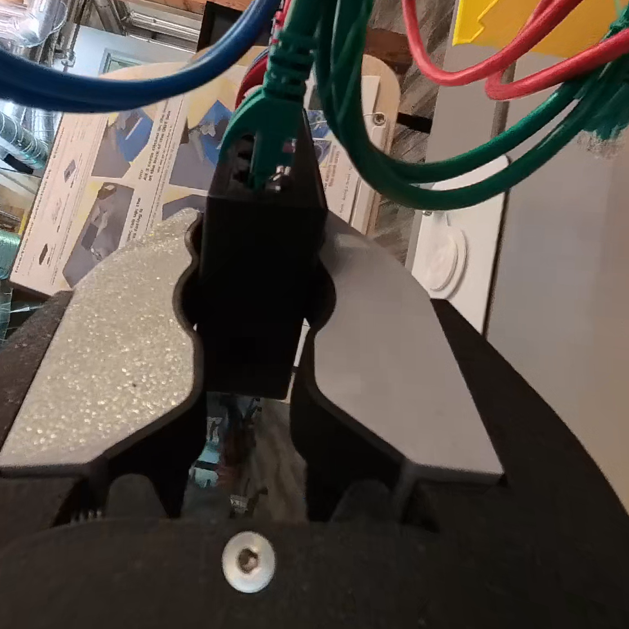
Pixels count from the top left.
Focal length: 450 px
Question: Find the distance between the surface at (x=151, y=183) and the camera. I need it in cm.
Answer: It's roughly 44.2 centimeters from the lens.

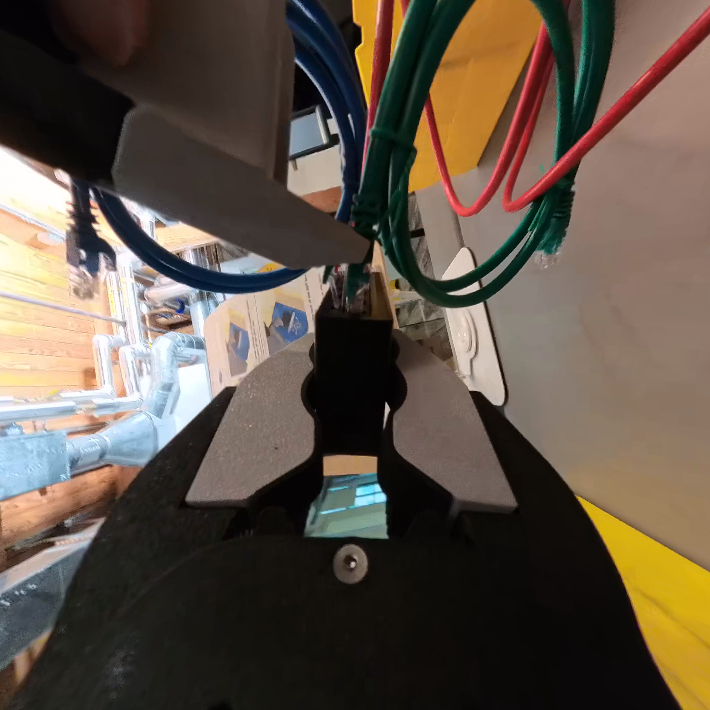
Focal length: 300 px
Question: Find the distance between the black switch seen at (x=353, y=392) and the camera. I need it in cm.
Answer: It's roughly 9.8 centimeters from the lens.

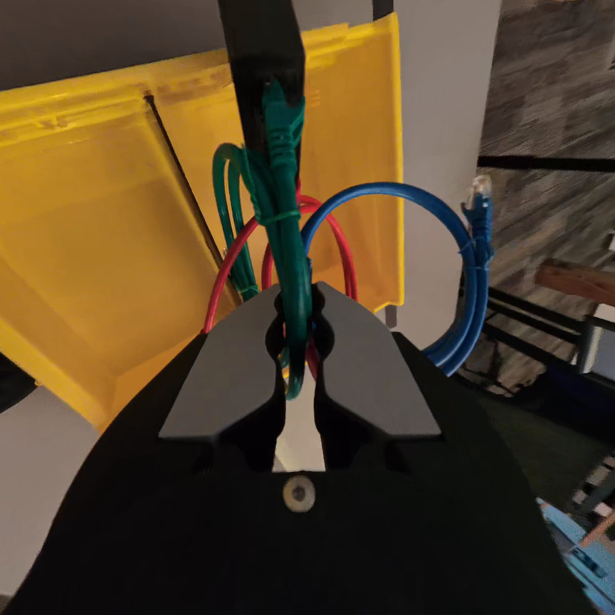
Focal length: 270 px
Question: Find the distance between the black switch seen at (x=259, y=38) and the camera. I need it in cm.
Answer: It's roughly 8.4 centimeters from the lens.

